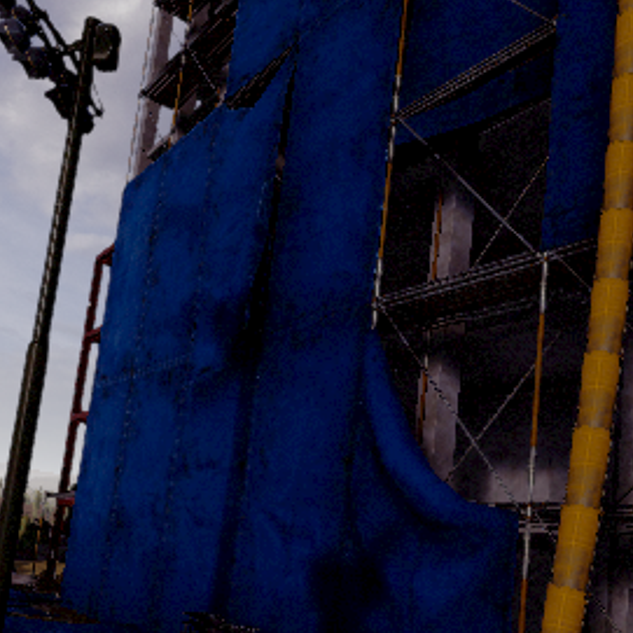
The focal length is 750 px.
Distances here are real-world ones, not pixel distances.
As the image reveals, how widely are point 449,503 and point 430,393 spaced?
4340 millimetres

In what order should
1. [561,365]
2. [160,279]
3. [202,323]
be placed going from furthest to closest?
1. [160,279]
2. [202,323]
3. [561,365]

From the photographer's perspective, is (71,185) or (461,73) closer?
(71,185)

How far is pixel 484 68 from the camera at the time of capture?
574 inches

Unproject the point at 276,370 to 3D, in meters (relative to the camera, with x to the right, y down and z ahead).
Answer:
(-0.94, 1.33, 17.35)

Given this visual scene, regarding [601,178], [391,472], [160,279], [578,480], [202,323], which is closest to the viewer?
[578,480]

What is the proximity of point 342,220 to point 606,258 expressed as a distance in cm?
751

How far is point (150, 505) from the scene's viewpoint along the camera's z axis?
69.1 ft

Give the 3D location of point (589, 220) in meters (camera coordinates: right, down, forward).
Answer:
(3.99, -1.31, 11.42)

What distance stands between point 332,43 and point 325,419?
30.8 feet

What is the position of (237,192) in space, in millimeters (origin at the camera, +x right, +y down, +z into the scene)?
(-2168, -3189, 20825)

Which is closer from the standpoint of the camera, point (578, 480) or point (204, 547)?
point (578, 480)

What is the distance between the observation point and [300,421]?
52.6 ft

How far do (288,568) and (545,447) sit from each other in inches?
278

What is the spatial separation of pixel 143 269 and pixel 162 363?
15.0 feet

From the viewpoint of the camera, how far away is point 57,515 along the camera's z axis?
3352 cm

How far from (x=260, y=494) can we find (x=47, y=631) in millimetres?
6713

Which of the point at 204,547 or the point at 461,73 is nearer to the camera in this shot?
the point at 461,73

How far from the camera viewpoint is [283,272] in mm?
18248

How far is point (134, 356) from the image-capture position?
2491 centimetres

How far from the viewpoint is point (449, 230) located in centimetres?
1654

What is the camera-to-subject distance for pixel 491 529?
1098cm

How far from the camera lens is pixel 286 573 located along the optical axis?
49.1ft
